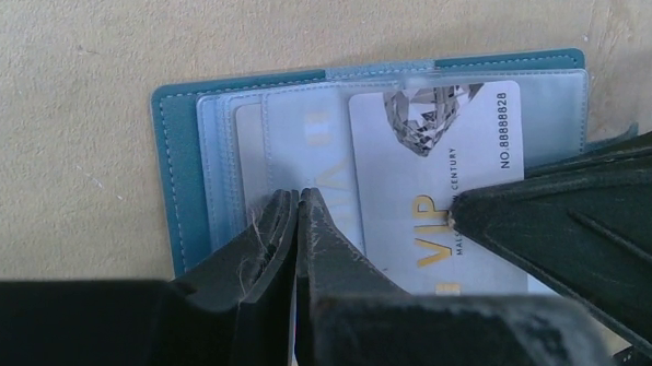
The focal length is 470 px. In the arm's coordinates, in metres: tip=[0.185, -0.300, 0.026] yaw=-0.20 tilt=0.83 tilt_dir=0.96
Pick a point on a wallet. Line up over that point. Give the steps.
Wallet: at (195, 107)
Where the gripper would land: (280, 187)
Error right in the picture ≈ -0.028 m
Error up in the picture ≈ 0.029 m
Picture right, in the arm's axes = (cos(yaw), sin(yaw)) = (cos(-0.20), sin(-0.20)) = (0.980, -0.199)
Picture up, in the arm's axes = (-sin(yaw), cos(yaw)) = (0.199, 0.980)
Move = error right × picture right + error up × picture up = -0.028 × (0.980, -0.199) + 0.029 × (0.199, 0.980) = (-0.022, 0.034) m
Goal = tip + move = (0.185, -0.300) + (-0.022, 0.034) = (0.163, -0.266) m
Distance to move = √((-0.022)² + 0.034²) = 0.040 m
Already lined up (within 0.02 m)? 0.040 ≥ 0.02, so no
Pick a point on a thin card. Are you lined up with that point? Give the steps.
Thin card: at (437, 137)
Where the gripper would land: (280, 187)
Error right in the picture ≈ 0.044 m
Error up in the picture ≈ 0.019 m
Picture right, in the arm's axes = (cos(yaw), sin(yaw)) = (cos(-0.20), sin(-0.20)) = (0.980, -0.199)
Picture up, in the arm's axes = (-sin(yaw), cos(yaw)) = (0.199, 0.980)
Move = error right × picture right + error up × picture up = 0.044 × (0.980, -0.199) + 0.019 × (0.199, 0.980) = (0.047, 0.010) m
Goal = tip + move = (0.185, -0.300) + (0.047, 0.010) = (0.232, -0.290) m
Distance to move = √(0.047² + 0.010²) = 0.048 m
Lined up (within 0.02 m)? 0.048 ≥ 0.02, so no
